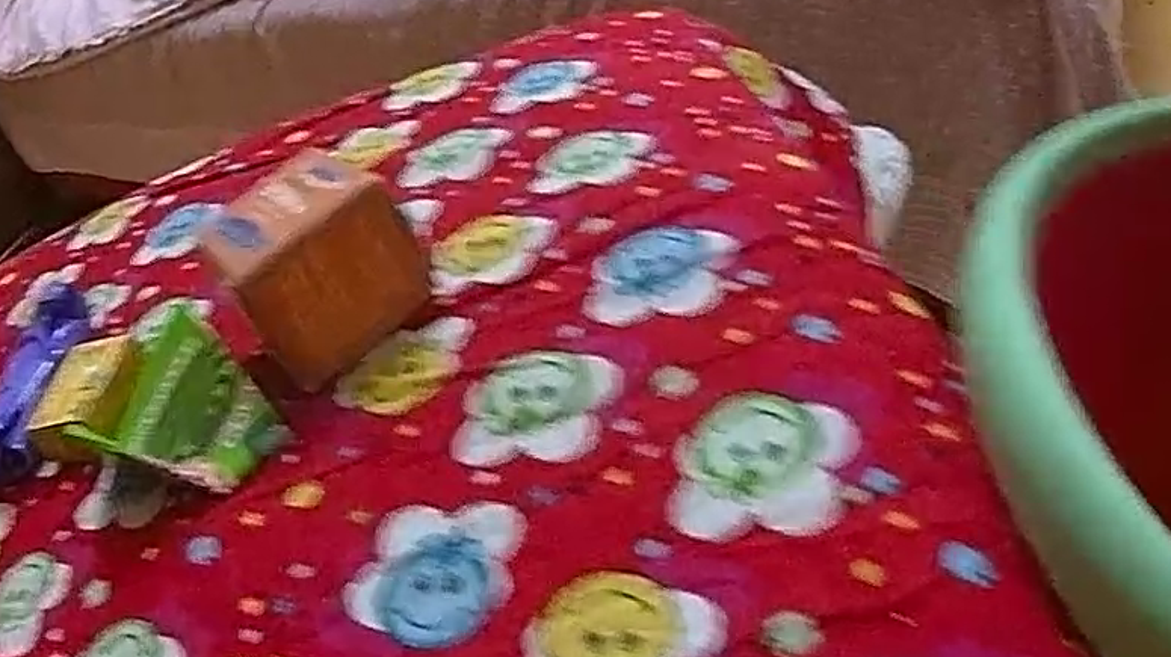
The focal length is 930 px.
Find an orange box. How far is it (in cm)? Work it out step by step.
Pixel: (318, 249)
Edge pixels: (248, 318), (397, 206)
Size in pixels = √((397 − 248)² + (318 − 206)²) = 186 px
Actual size ≈ 5.0 cm
Depth = focal length × actual size / size in pixels = 930 × 5.0 / 186 = 25.0 cm
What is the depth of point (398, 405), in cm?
23.7
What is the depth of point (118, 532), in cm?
23.7
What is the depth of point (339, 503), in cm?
21.9
